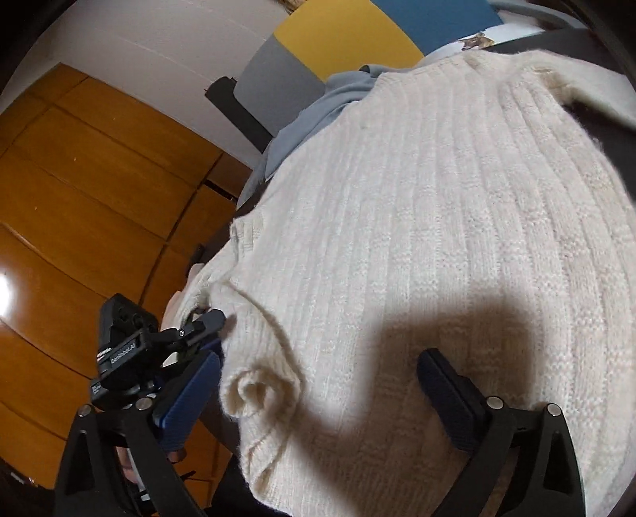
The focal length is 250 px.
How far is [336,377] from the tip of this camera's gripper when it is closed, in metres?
0.030

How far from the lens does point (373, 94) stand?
0.877ft

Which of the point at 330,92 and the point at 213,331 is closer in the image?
the point at 213,331

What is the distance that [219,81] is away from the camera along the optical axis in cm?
84.5

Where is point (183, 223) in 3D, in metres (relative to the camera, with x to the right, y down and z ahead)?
(-0.677, -0.281, 1.079)

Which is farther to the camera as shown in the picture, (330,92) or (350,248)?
(330,92)

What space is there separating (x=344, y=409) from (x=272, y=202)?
317 mm

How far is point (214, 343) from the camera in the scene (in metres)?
0.207

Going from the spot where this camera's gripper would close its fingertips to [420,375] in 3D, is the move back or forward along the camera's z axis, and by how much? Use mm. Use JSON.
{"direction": "back", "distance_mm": 27}

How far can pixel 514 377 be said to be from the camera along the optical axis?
2.81 inches

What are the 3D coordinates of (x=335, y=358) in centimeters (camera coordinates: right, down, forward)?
(1.1, 5.0, 15.2)

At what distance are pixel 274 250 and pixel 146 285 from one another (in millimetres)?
943

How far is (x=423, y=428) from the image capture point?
0.091 m

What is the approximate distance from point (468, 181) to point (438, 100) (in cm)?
12.6

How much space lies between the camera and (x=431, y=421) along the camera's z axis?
9.0cm

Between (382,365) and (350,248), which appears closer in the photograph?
(382,365)

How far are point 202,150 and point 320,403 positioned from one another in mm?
1572

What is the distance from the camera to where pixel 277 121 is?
35.32 inches

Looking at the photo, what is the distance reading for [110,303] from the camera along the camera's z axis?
19.1 centimetres

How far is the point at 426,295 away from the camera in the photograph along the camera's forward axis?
0.123 metres

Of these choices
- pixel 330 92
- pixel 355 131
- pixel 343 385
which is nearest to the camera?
pixel 343 385

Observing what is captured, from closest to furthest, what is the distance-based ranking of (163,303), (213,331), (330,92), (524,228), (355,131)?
(524,228) → (213,331) → (355,131) → (330,92) → (163,303)

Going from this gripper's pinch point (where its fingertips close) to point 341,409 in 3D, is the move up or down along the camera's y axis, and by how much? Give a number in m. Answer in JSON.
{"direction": "down", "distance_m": 0.040}

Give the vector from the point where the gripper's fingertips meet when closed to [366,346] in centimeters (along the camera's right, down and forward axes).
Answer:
(2.8, 0.2, 0.9)

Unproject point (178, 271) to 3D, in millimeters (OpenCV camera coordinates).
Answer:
(-653, -41, 1021)

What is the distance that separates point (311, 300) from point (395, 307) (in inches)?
3.06

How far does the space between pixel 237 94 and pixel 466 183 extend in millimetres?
1147
